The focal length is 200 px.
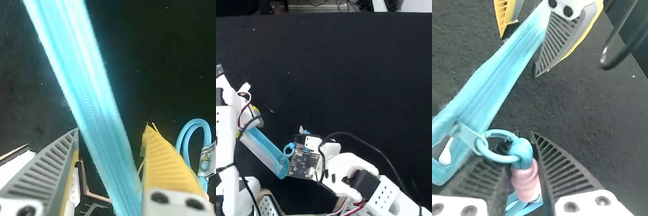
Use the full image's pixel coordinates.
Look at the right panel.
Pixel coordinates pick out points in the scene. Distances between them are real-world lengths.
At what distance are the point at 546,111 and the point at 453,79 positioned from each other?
0.123 meters

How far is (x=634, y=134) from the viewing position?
0.332 m

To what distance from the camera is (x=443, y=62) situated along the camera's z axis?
0.244 meters

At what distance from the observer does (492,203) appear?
81 mm

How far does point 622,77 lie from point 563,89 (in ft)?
0.516

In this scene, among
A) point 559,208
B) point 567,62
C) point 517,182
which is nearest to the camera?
point 559,208

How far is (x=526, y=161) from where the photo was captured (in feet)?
0.354

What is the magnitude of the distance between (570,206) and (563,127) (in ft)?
0.657

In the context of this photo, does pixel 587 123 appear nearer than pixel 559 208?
No

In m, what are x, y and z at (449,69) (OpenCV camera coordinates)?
(-0.108, -0.046, 0.243)

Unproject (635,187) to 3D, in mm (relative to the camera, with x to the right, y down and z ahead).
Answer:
(129, 107, 279)

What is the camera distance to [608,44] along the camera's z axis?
0.439 meters

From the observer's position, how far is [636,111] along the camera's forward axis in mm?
364

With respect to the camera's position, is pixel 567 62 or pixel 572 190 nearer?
pixel 572 190

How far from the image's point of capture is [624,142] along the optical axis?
1.026 feet

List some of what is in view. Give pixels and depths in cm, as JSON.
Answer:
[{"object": "pink bead", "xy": [524, 180], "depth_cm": 11.2}]

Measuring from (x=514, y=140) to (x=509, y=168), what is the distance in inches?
0.60

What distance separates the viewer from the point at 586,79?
347mm
